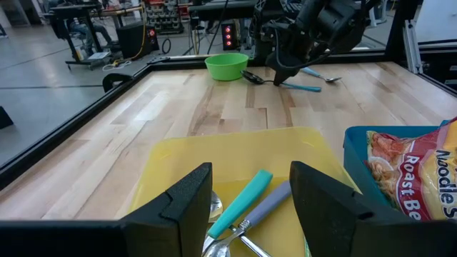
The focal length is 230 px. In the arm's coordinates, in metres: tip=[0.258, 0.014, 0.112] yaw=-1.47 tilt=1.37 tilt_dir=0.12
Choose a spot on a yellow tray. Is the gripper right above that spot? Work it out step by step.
Yellow tray: pixel (241, 153)
Going straight down, the gripper lands: below the picture
Error right in the picture ~ -0.005 m
Error up in the picture ~ 0.133 m
Picture right, in the arm's axes = (cos(yaw), sin(yaw)) = (cos(-1.47), sin(-1.47)) = (0.101, -0.995)
Picture up, in the arm's axes = (-sin(yaw), cos(yaw)) = (0.995, 0.101)
Move = error right * picture right + error up * picture up = -0.005 * (0.101, -0.995) + 0.133 * (0.995, 0.101) = (0.132, 0.018) m
Target = tip + move = (0.258, 0.014) + (0.132, 0.018) = (0.390, 0.032) m
Length of the move = sqrt(0.132**2 + 0.018**2) = 0.133 m
Lined up (within 0.02 m)? 0.133 >= 0.02, so no
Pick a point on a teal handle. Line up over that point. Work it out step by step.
Teal handle: pixel (258, 185)
Going straight down, the gripper lands: below the picture
Error right in the picture ~ 0.012 m
Error up in the picture ~ 0.107 m
Picture right, in the arm's axes = (cos(yaw), sin(yaw)) = (cos(-1.47), sin(-1.47)) = (0.101, -0.995)
Picture up, in the arm's axes = (-sin(yaw), cos(yaw)) = (0.995, 0.101)
Move = error right * picture right + error up * picture up = 0.012 * (0.101, -0.995) + 0.107 * (0.995, 0.101) = (0.108, -0.001) m
Target = tip + move = (0.258, 0.014) + (0.108, -0.001) = (0.366, 0.013) m
Length of the move = sqrt(0.108**2 + (-0.001)**2) = 0.108 m
Already lined up (within 0.02 m)? 0.108 >= 0.02, so no
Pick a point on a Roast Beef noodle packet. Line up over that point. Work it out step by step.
Roast Beef noodle packet: pixel (411, 163)
Going straight down, the gripper lands: below the picture
Error right in the picture ~ 0.131 m
Error up in the picture ~ 0.059 m
Picture right, in the arm's axes = (cos(yaw), sin(yaw)) = (cos(-1.47), sin(-1.47)) = (0.101, -0.995)
Picture up, in the arm's axes = (-sin(yaw), cos(yaw)) = (0.995, 0.101)
Move = error right * picture right + error up * picture up = 0.131 * (0.101, -0.995) + 0.059 * (0.995, 0.101) = (0.072, -0.124) m
Target = tip + move = (0.258, 0.014) + (0.072, -0.124) = (0.330, -0.110) m
Length of the move = sqrt(0.072**2 + (-0.124)**2) = 0.143 m
Already lined up (within 0.02 m)? 0.143 >= 0.02, so no
